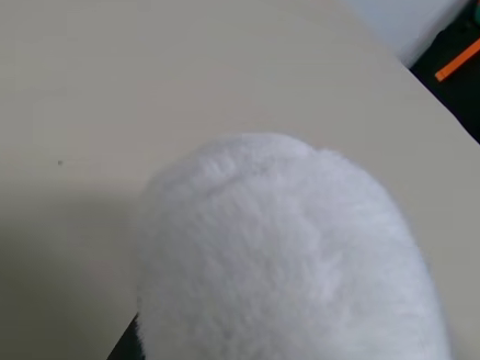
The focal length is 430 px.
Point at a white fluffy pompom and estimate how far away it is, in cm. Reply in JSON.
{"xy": [295, 305], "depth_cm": 6.7}
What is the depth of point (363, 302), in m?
0.07
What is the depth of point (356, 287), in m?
0.07
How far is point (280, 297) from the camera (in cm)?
6.8
